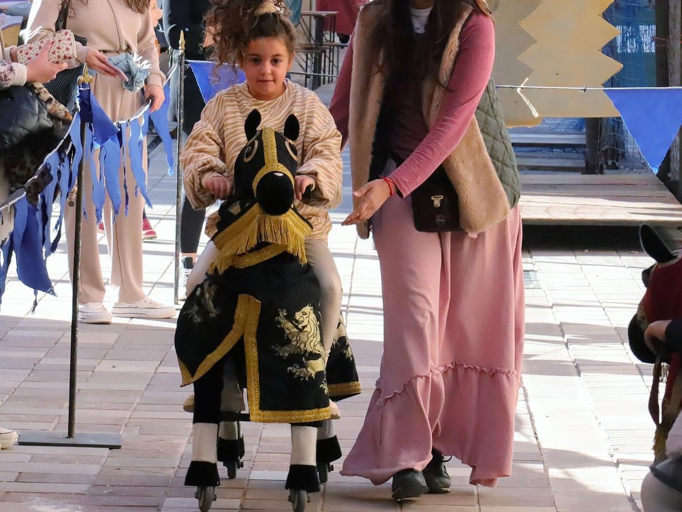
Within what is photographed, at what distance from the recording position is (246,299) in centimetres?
804

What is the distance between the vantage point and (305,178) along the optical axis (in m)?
7.87

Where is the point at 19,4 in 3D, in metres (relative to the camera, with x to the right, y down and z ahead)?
(-2.88, -2.25, 24.23)

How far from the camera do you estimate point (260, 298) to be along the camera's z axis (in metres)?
7.96

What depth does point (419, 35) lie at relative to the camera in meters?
8.36

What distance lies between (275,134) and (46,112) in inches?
45.4

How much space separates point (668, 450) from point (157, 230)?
12.5m

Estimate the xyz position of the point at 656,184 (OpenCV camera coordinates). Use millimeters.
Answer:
(2265, -510, 19476)

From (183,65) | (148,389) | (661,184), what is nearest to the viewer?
(148,389)

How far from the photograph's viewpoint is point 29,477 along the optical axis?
8860mm

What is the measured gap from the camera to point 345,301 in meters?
14.3

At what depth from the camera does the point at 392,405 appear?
8.38m

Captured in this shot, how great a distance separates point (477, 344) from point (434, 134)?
2.73ft

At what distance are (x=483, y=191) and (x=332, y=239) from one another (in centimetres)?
954

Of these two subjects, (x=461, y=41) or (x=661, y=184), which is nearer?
(x=461, y=41)

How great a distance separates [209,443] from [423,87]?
1269mm

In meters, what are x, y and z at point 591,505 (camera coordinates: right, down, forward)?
(0.78, 0.78, 8.47)

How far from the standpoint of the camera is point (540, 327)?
13.2 m

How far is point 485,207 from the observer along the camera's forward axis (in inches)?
326

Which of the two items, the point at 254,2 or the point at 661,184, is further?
the point at 661,184

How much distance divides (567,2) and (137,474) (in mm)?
8152

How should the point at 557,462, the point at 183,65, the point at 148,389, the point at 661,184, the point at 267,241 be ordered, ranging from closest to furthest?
the point at 267,241 < the point at 557,462 < the point at 148,389 < the point at 183,65 < the point at 661,184

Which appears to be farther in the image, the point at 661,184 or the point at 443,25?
the point at 661,184
